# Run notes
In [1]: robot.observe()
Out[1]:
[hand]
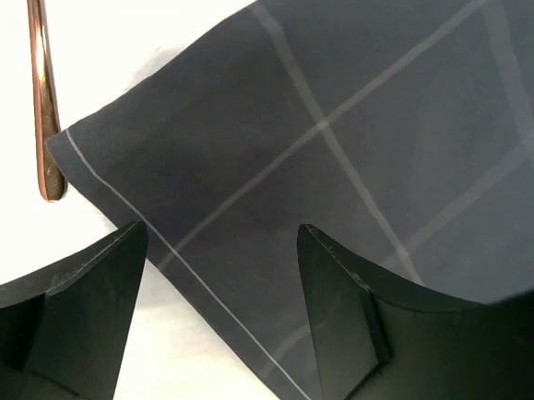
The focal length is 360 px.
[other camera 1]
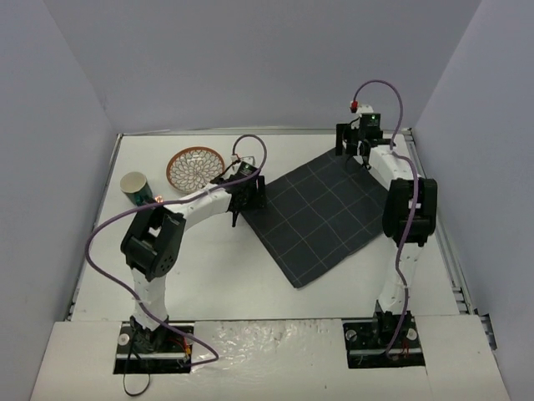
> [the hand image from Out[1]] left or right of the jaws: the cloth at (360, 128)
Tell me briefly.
I'd say right.
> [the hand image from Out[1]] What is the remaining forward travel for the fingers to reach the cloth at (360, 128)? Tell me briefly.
The cloth at (360, 128) is 4.9 centimetres ahead.
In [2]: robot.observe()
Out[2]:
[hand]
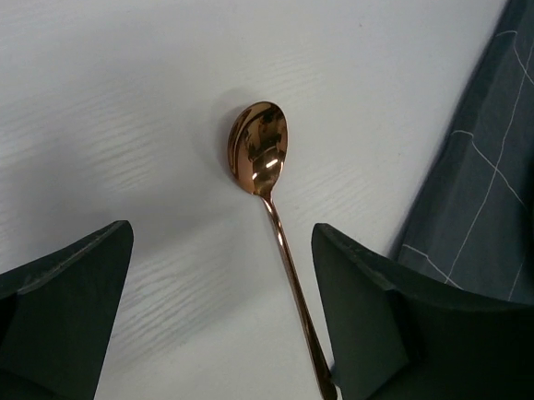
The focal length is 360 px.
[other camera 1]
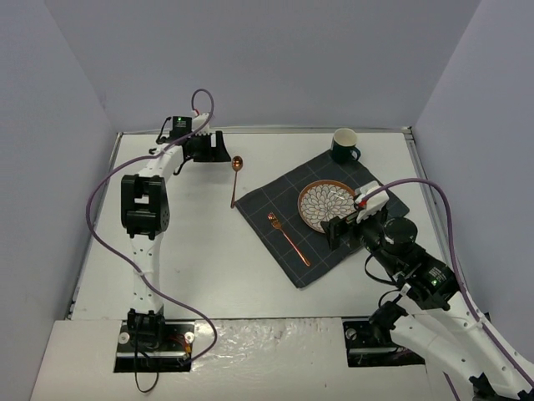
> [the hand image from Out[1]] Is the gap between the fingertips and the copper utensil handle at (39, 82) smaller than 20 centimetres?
yes
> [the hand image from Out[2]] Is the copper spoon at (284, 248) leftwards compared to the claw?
no
